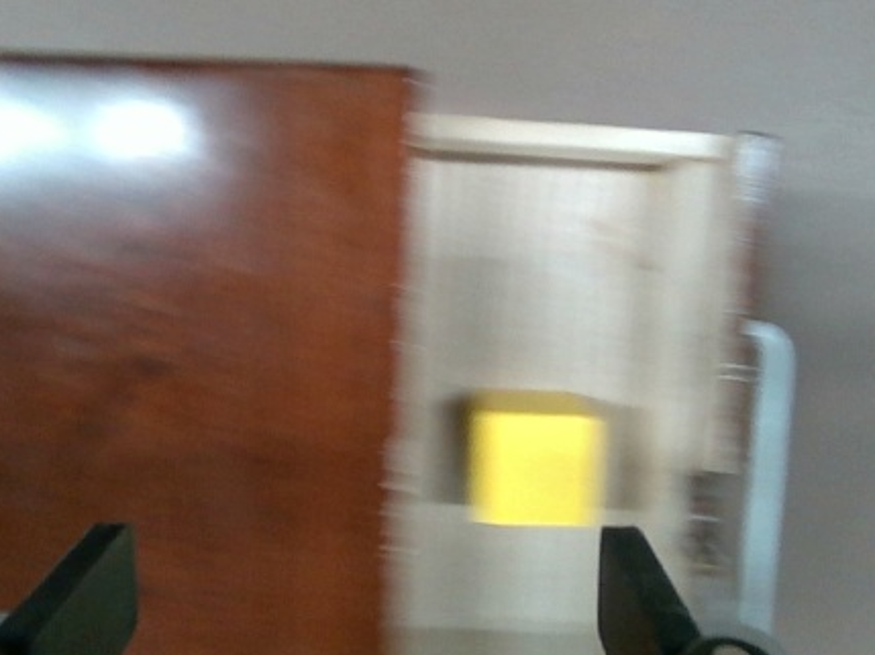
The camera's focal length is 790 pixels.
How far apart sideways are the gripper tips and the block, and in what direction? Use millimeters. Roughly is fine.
Right: 63 mm

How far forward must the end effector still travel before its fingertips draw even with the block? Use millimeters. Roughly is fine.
188 mm

